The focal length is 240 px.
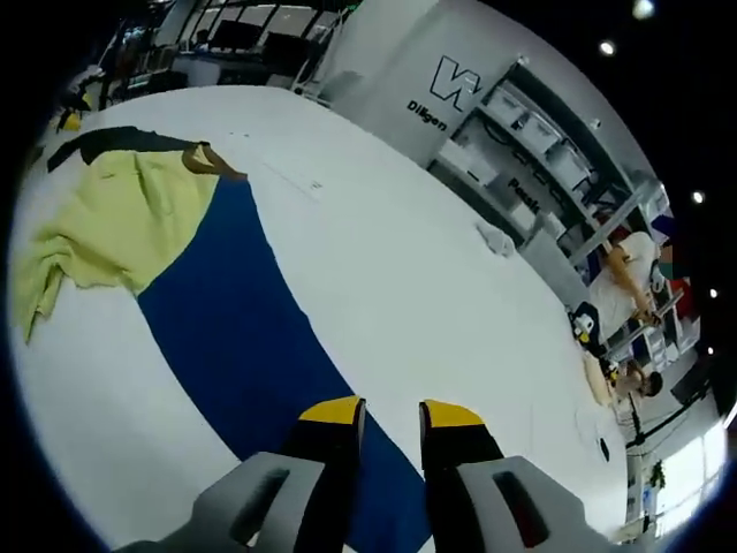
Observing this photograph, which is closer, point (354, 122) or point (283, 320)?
point (283, 320)

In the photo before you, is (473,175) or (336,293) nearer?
(336,293)

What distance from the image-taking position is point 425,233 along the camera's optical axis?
17.92 inches

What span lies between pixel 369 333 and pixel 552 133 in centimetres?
198.2

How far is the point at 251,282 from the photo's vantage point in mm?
197

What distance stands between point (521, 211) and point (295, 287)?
2088mm

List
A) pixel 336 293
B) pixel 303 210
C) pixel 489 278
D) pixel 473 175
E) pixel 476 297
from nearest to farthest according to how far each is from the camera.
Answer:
pixel 336 293, pixel 303 210, pixel 476 297, pixel 489 278, pixel 473 175

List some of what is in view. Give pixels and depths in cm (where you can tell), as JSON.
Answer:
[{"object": "blue sleeve", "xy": [248, 335], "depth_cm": 16.8}, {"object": "grey sleeve", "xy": [103, 142]}]

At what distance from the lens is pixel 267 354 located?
0.170 metres

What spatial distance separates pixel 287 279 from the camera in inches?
8.90

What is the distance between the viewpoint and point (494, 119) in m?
1.318

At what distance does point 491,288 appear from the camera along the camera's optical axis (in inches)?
18.55

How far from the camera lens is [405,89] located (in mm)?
1841

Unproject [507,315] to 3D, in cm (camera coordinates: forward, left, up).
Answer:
(44.5, -25.3, -5.4)

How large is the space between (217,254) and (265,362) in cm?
11.3

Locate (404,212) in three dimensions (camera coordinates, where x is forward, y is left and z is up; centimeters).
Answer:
(46.2, -4.5, 14.9)

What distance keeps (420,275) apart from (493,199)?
1745 mm

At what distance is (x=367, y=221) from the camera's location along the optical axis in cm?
36.8
